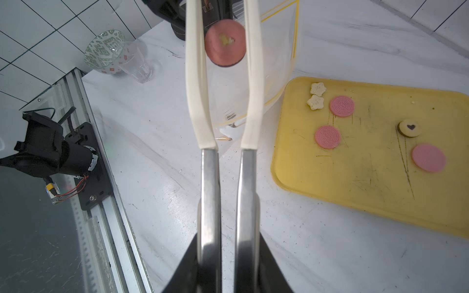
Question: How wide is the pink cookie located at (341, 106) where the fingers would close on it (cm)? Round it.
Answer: Approx. 5 centimetres.

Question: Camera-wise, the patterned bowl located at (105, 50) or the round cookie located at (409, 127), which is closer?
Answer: The round cookie.

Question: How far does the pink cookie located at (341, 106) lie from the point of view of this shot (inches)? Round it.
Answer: Approx. 12 inches.

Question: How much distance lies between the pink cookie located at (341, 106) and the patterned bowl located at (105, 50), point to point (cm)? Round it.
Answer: Approx. 58 centimetres.

